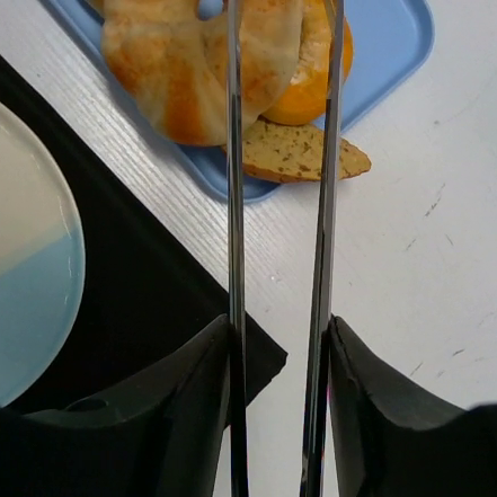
L/R offset to the croissant at pixel (167, 55) from the tips?
A: left 6 cm B: right 6 cm
A: left 6 cm

How far am I from the bread at pixel (282, 154), measured at the fingertips?
A: 4 cm B: 8 cm C: 16 cm
C: 16 cm

What's the z-distance of the croissant at pixel (167, 55) from the camera?
A: 22 cm B: 10 cm
A: 22 cm

